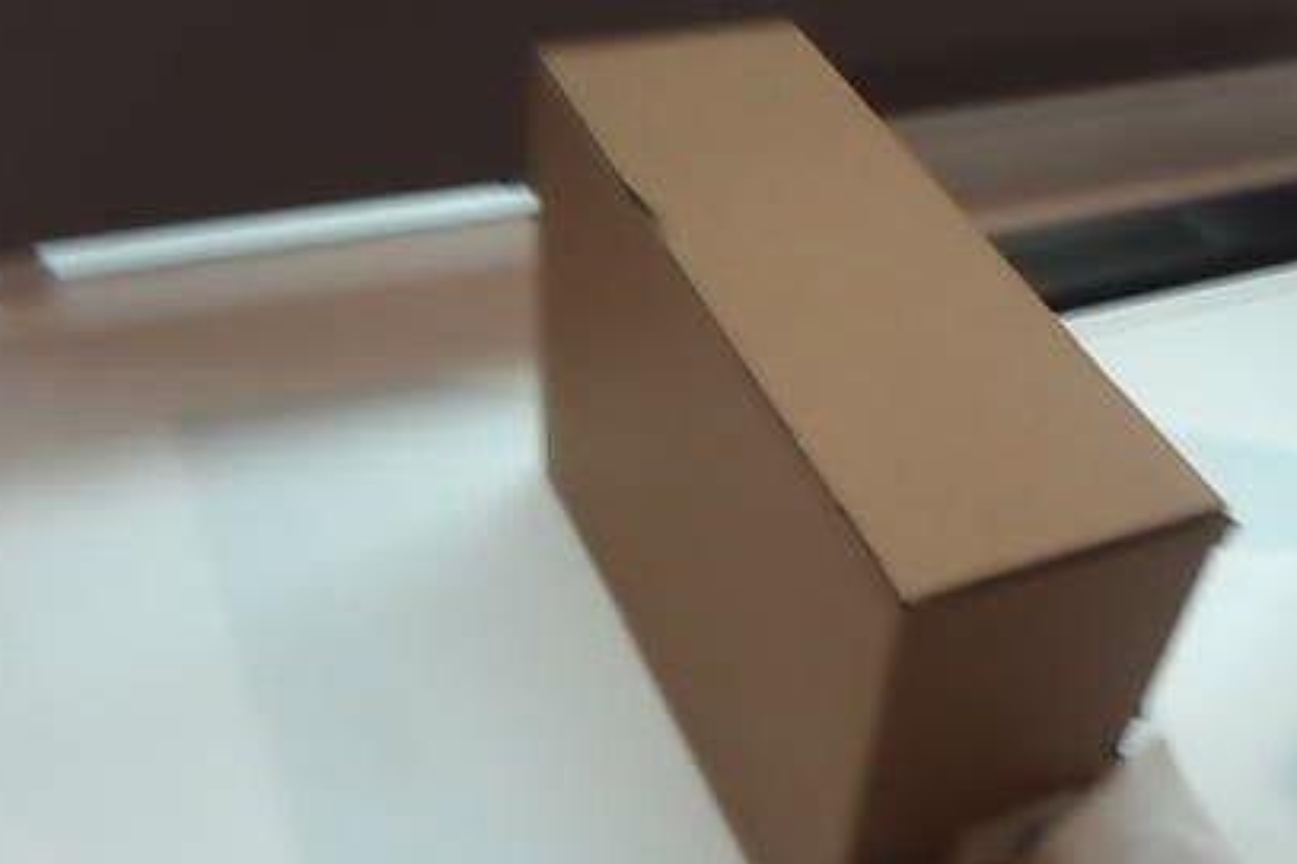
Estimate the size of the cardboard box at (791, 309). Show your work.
Actual span ≈ 25.6 cm
Opposite edges: (652, 39), (1040, 793)
Apparent span = √((1040 - 652)² + (793 - 39)²) = 848 px
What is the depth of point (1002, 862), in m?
0.40
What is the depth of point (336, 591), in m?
0.50
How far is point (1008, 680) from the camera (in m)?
0.34
